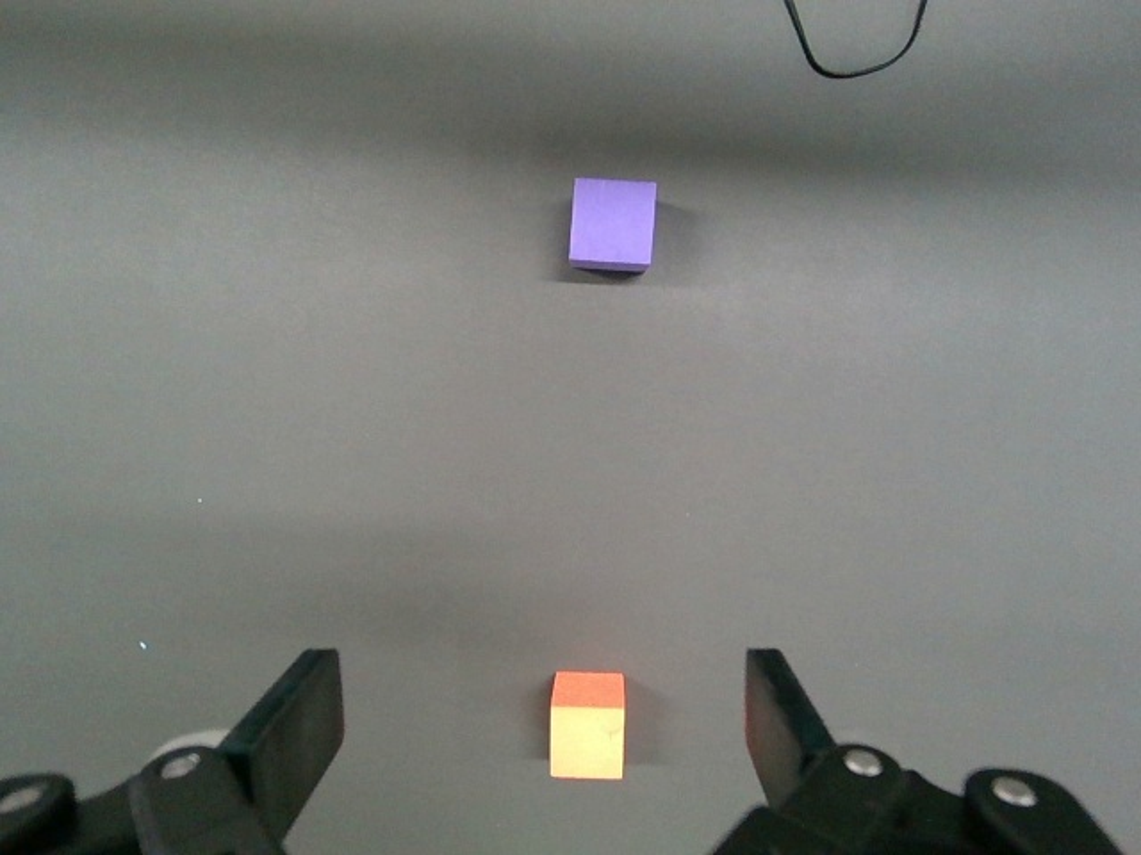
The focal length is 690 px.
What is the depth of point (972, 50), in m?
0.541
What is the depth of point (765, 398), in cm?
58.1
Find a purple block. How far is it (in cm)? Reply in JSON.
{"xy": [612, 212], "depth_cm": 51.0}
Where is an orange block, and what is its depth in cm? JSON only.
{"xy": [589, 699], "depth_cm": 57.1}
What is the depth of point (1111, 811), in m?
0.611
